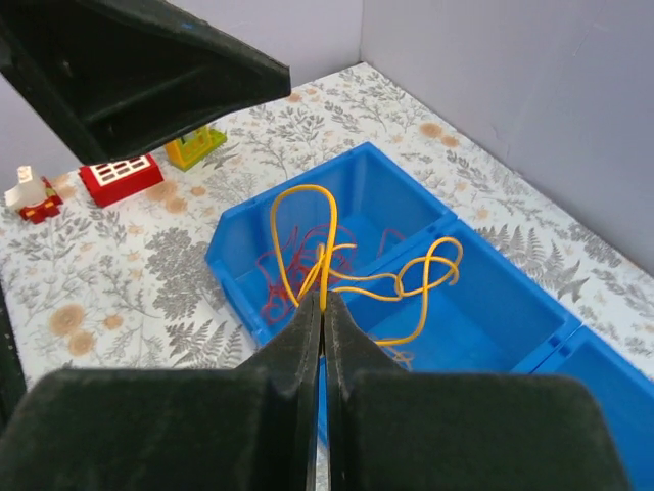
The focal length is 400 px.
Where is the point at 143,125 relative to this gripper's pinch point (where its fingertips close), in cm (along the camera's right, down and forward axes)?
(-7.2, -6.9, 1.0)

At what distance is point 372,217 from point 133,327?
1.076 ft

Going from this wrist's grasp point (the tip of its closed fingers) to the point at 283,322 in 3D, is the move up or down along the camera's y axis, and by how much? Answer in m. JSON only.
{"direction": "down", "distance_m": 0.066}

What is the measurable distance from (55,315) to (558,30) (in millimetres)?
695

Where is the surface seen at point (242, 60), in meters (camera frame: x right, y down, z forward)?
(-0.031, -0.069, 0.146)

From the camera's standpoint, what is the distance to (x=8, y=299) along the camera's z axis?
0.485 m

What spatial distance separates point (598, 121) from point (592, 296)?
8.59 inches

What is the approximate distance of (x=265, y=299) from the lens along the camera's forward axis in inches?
19.20

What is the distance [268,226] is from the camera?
47.2 cm

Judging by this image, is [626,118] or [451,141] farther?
[451,141]

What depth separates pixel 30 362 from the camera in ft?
1.443

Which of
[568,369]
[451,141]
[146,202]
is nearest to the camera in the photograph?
[568,369]

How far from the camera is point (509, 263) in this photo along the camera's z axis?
1.287ft

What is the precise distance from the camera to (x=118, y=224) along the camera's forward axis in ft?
1.826

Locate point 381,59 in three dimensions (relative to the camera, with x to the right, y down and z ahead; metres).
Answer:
(0.105, -0.369, 0.775)

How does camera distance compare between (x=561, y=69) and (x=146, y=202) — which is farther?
(x=146, y=202)

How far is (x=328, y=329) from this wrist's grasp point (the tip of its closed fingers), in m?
0.045

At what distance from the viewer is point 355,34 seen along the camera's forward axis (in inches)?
31.05

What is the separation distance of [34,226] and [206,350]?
32.5 cm

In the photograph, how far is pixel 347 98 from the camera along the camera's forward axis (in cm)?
74.1

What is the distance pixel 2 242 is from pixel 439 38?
0.705 m

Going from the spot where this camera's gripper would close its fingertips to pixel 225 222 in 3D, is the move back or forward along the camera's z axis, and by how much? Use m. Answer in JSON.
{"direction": "forward", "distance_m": 0.276}

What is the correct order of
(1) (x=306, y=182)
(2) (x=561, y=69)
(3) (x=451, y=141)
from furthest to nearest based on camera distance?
1. (3) (x=451, y=141)
2. (2) (x=561, y=69)
3. (1) (x=306, y=182)

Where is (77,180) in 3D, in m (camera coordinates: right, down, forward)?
(-0.381, -0.106, 0.606)

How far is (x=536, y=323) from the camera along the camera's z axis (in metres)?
0.385

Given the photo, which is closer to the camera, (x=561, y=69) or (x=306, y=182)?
(x=306, y=182)

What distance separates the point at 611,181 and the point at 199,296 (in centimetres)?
54.5
